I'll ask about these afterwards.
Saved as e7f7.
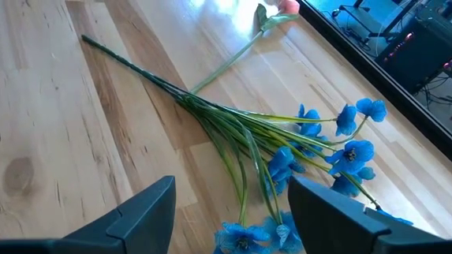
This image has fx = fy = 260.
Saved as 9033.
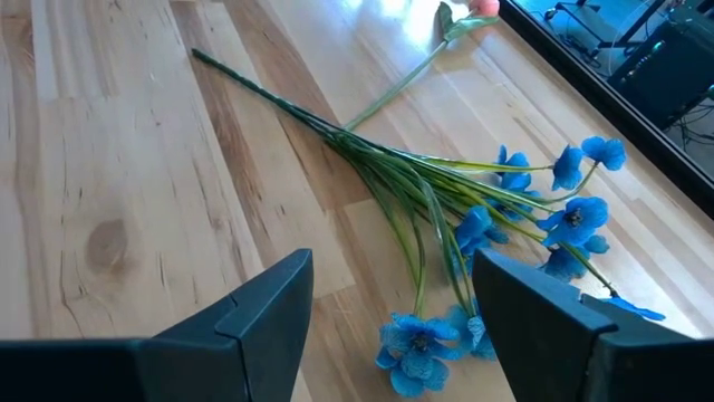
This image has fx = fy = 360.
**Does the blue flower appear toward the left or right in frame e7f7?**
Right.

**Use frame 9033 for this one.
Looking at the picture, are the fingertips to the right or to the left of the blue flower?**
Left.

